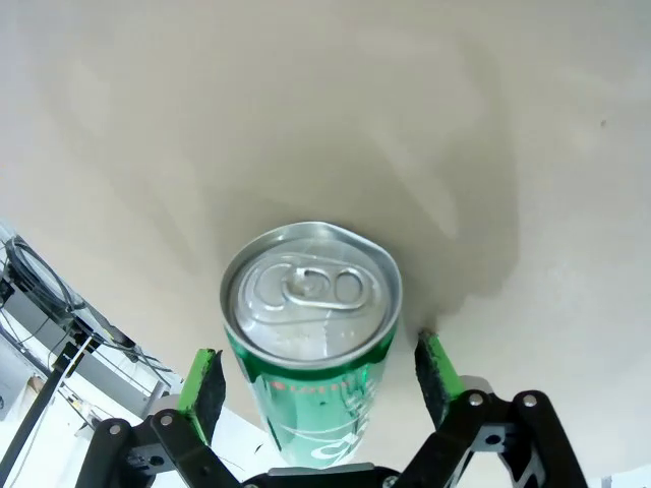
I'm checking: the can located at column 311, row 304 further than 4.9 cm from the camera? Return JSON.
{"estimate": true}

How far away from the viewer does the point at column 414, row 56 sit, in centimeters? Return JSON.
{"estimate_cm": 7.5}

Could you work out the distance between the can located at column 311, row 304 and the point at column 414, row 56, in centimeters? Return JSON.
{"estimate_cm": 7.1}

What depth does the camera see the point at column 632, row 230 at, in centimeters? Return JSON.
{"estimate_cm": 8.4}

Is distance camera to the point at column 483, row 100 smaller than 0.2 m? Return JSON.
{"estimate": true}

